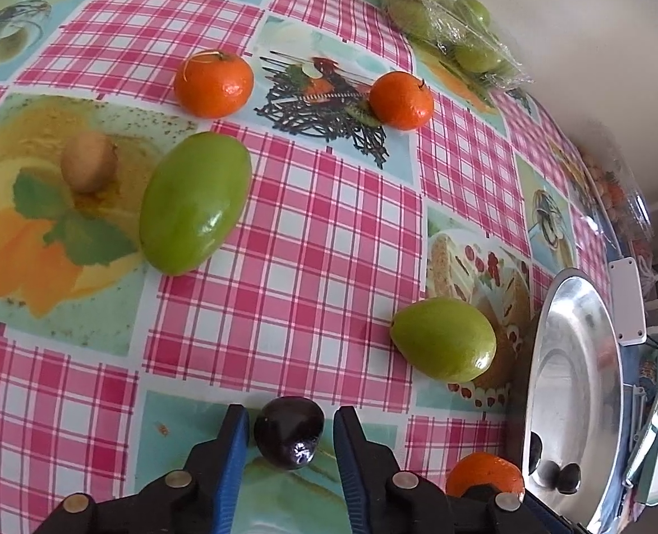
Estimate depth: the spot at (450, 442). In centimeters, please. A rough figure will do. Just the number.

16

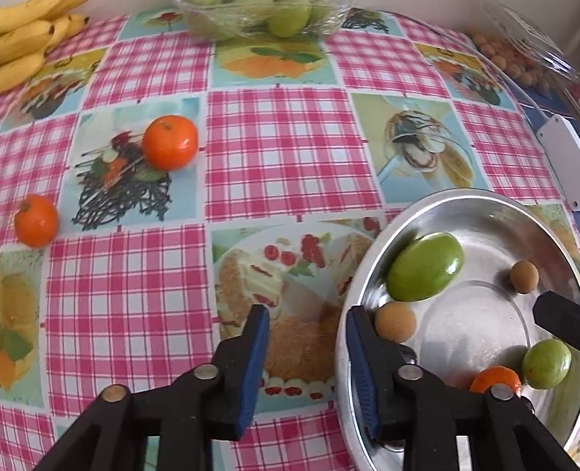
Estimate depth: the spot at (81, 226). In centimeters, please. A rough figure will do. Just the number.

19

